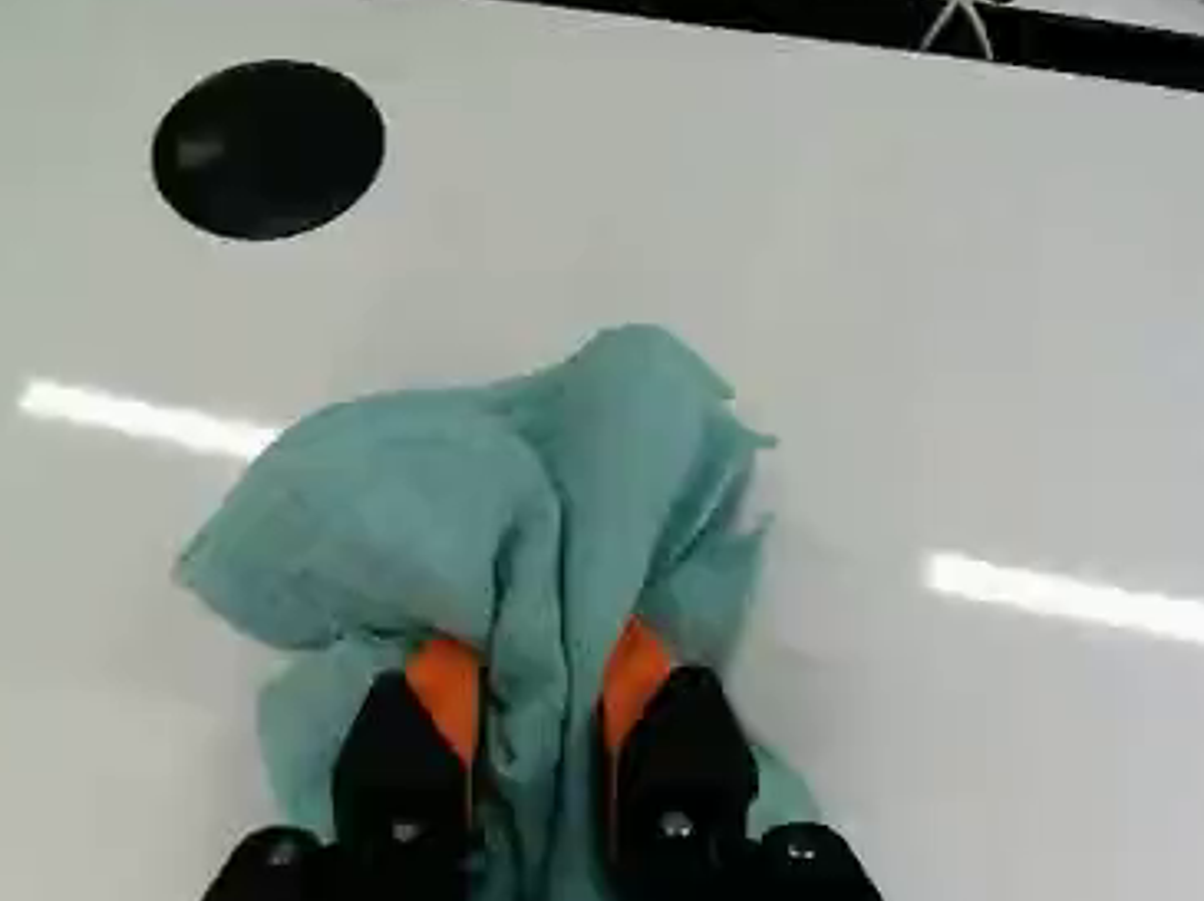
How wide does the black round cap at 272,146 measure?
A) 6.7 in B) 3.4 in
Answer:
B) 3.4 in
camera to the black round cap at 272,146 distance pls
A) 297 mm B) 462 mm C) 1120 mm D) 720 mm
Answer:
A) 297 mm
